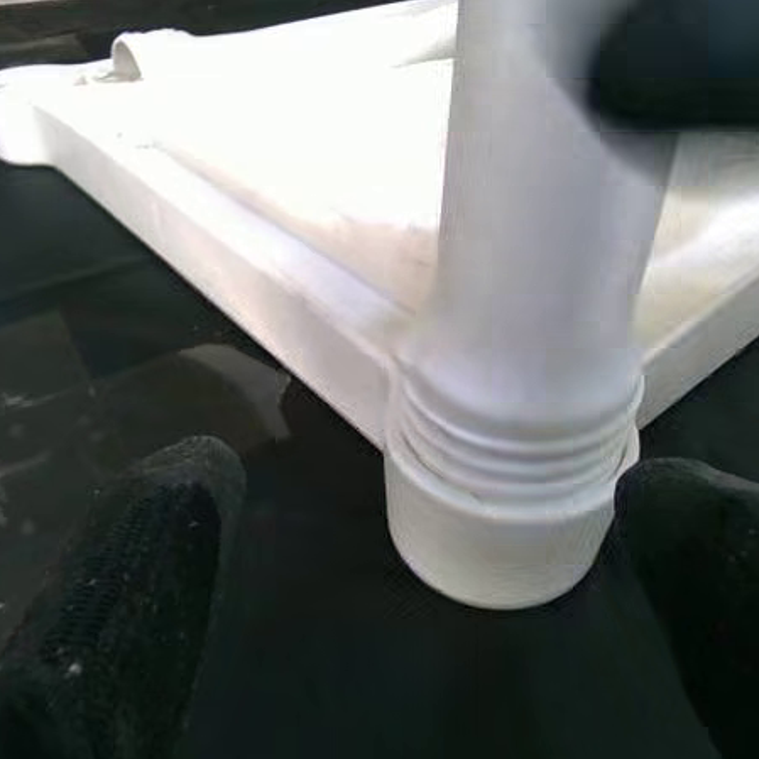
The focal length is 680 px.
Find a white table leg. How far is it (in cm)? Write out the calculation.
Location: (516, 387)
Opposite edges: (436, 276), (634, 298)
Size in the image = √((634 − 436)² + (298 − 276)²) = 199 px
Real size ≈ 3.2 cm
Distance from the camera = focal length × real size / size in the image = 680 × 3.2 / 199 = 10.9 cm
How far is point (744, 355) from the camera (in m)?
0.207
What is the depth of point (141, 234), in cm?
25.7
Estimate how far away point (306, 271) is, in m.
0.186
